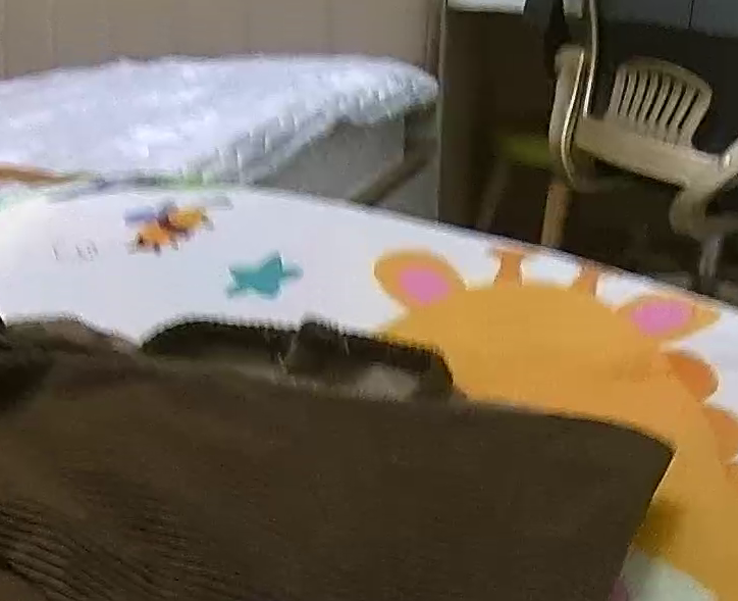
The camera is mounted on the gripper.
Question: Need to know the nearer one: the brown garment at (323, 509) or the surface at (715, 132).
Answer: brown garment at (323, 509)

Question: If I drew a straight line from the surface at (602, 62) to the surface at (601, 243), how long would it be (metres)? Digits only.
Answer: 0.55

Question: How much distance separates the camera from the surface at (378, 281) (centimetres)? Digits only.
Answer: 40

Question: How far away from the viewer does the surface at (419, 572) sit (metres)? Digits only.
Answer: 0.18

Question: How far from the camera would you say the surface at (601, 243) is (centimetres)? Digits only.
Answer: 167

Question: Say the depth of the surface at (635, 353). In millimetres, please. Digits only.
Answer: 318

